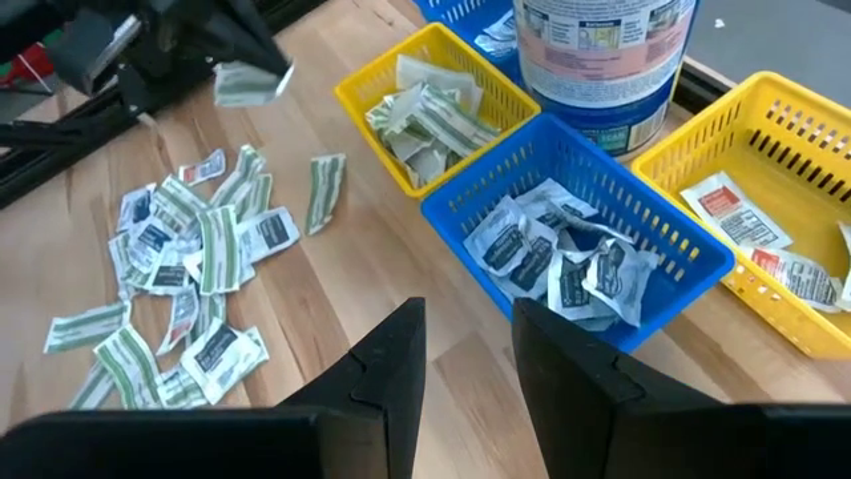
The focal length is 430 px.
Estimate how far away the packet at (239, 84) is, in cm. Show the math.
Real size ≈ 5.4 cm
Edge pixels: (214, 84), (287, 84)
Size in pixels = 287 - 214 = 73 px
Distance = focal length × real size / size in pixels = 430 × 5.4 / 73 = 31.8 cm
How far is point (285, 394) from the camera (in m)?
0.31
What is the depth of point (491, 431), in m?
0.27
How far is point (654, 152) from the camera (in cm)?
26.3
